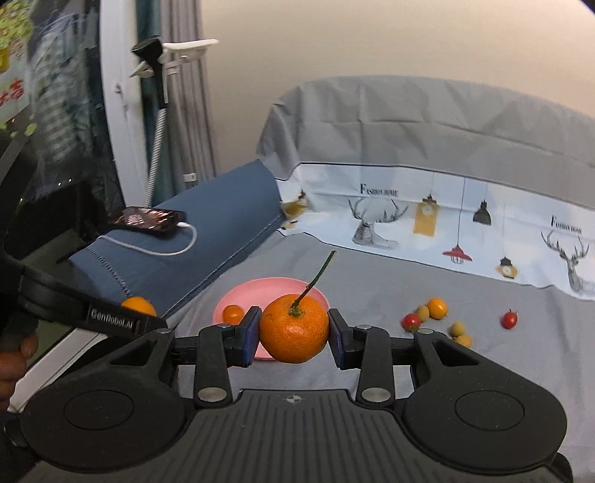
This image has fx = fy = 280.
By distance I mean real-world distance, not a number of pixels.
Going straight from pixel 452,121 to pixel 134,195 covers 128 centimetres.
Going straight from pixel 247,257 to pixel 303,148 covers 37 centimetres.
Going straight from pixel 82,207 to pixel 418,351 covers 224 centimetres.
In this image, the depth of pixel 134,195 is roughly 112 centimetres.
